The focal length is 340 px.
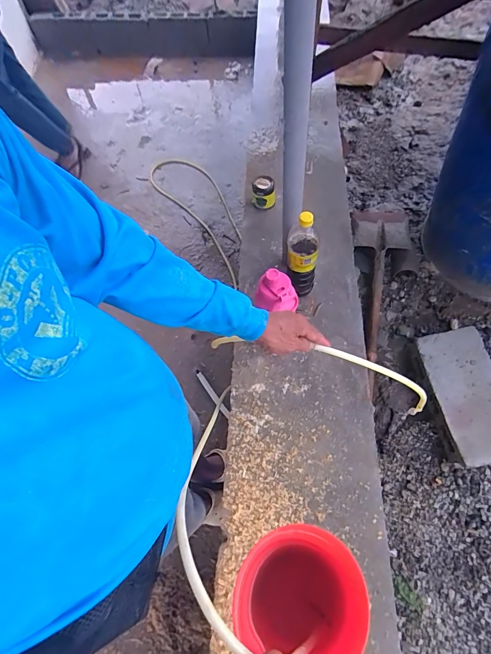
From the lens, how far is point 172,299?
43.3 centimetres

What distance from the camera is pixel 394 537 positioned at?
92.8 cm

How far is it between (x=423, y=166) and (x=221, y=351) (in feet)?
4.104

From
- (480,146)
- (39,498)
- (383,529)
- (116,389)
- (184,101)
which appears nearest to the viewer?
(39,498)

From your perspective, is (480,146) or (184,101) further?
(184,101)

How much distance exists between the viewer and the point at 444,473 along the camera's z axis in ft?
3.156

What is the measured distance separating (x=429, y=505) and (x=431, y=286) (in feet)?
2.486

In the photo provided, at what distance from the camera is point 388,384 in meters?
1.112

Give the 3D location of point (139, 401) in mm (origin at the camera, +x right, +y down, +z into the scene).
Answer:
(-91, 68, 303)

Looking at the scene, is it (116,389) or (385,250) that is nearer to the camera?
(116,389)

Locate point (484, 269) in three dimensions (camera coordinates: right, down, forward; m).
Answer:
(0.784, -0.183, 1.068)

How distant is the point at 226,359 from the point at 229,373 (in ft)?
0.205

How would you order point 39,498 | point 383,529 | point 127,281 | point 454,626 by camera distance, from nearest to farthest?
point 39,498, point 127,281, point 383,529, point 454,626

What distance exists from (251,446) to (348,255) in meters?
0.639

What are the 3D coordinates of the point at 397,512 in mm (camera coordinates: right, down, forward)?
(455, 558, 951)

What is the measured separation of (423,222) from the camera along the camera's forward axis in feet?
4.541

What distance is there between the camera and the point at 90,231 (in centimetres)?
33.9

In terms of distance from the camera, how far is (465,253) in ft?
3.561

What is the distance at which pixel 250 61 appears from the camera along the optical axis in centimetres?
239.4

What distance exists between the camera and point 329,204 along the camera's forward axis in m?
1.164

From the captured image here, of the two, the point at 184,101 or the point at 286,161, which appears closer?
the point at 286,161

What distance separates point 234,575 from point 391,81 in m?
2.419

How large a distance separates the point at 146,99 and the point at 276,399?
242.5 cm
